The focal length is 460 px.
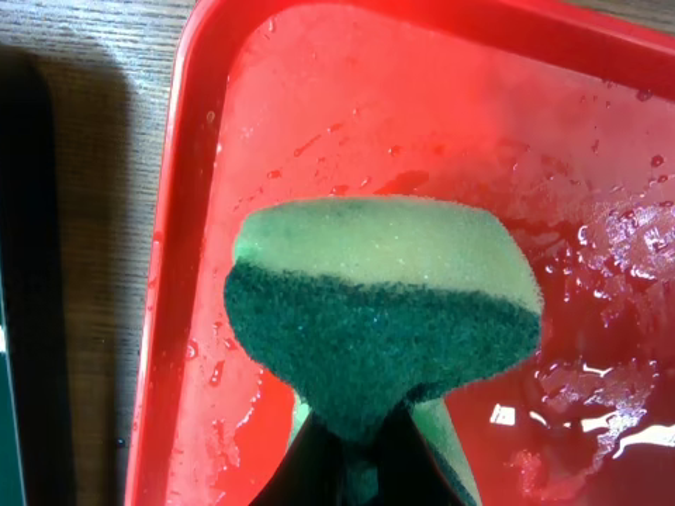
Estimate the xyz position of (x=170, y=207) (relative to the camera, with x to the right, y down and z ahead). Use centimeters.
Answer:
(-5.5, -1.5, 15.5)

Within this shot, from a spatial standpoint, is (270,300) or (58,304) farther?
(58,304)

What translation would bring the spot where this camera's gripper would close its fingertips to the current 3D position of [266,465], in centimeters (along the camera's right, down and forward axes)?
(-3.7, 6.4, 11.6)

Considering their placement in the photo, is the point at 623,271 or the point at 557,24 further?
the point at 623,271

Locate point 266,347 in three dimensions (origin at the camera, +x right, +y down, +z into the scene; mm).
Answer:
(-12, 16, 77)

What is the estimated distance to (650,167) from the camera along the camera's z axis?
16.4cm

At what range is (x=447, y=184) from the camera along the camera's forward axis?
167mm

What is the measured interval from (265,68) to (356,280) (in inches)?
4.34

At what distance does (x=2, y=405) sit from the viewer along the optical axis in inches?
7.79

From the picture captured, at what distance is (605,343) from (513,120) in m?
0.105

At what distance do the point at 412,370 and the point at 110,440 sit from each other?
0.186m

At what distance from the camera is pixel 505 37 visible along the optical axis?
146 millimetres

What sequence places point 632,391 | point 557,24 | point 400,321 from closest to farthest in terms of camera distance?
point 400,321 → point 557,24 → point 632,391

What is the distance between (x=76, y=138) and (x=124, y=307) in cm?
6.6

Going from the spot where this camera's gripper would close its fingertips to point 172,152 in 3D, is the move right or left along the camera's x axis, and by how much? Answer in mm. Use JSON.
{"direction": "left", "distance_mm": 57}

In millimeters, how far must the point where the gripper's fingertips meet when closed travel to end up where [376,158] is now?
98

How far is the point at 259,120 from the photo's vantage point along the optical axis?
161mm

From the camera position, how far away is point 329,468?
71 millimetres

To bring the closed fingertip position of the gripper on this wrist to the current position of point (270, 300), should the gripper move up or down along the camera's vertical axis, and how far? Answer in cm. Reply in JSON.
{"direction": "up", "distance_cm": 2.6}

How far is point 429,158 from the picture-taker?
16.4 centimetres

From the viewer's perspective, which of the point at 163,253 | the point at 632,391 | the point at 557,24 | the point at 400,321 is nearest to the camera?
the point at 400,321

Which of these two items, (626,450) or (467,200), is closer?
(467,200)

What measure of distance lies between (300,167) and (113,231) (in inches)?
2.96

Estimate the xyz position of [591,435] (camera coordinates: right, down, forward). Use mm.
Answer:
(119, 85, 205)

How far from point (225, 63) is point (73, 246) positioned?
0.299 feet

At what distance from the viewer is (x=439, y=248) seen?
75 millimetres

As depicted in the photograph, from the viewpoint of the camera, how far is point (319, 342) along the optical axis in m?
0.073
